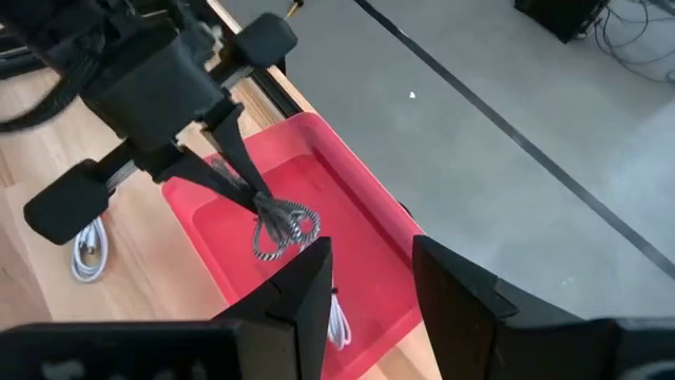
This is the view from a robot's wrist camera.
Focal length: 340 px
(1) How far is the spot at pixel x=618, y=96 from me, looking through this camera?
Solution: 2.01 metres
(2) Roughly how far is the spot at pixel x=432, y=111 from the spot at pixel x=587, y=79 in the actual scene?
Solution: 1.10 metres
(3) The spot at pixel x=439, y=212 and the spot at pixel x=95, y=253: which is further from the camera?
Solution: The spot at pixel x=439, y=212
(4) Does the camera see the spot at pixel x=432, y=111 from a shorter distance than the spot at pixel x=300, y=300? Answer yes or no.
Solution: No
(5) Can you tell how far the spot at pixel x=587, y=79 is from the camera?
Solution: 2.05 metres
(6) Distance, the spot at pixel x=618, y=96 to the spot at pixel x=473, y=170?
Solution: 1.21 metres
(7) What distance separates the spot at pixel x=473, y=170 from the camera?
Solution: 1.58 metres
